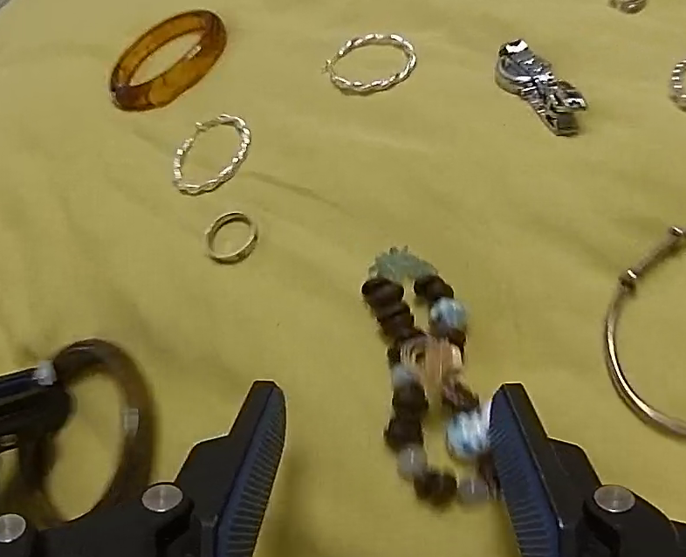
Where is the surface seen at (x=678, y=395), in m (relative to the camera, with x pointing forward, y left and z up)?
(0.121, -0.089, -0.032)

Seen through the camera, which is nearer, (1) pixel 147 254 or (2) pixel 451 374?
(2) pixel 451 374

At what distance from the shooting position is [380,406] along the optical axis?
144 millimetres

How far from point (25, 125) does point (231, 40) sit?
155 mm

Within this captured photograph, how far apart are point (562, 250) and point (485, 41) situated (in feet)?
0.375

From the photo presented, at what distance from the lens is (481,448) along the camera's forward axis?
0.128 m

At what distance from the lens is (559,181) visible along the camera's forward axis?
0.167 meters

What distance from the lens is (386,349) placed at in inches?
6.04

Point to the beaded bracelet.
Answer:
(428, 361)

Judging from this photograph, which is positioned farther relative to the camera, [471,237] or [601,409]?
[471,237]

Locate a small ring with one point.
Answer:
[231,238]

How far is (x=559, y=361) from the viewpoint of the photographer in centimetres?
13.7

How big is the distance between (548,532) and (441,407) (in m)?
0.068

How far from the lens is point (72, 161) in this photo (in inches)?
10.08

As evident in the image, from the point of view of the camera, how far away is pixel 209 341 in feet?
0.564

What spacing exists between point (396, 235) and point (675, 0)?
0.192 meters

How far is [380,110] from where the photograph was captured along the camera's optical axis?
0.683 feet

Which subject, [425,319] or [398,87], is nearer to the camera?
[425,319]

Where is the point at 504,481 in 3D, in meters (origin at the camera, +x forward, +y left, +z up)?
(0.101, -0.032, -0.042)
